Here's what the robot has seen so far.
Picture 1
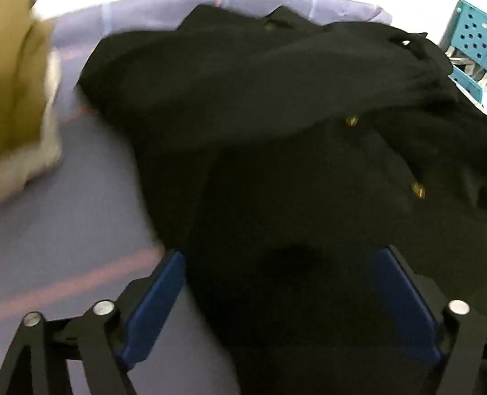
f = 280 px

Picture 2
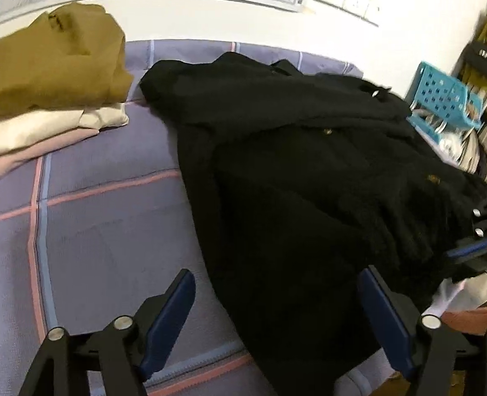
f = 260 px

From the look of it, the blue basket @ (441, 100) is 0.66 m from the camera.
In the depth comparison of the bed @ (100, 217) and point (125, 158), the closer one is the bed @ (100, 217).
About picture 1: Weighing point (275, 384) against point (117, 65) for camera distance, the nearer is point (275, 384).
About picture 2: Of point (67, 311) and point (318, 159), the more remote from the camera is point (318, 159).
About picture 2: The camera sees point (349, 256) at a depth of 0.15 m.
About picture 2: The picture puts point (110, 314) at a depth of 0.13 m.
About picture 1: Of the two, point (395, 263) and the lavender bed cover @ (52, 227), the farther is the lavender bed cover @ (52, 227).
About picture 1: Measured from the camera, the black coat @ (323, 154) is 0.19 m away.
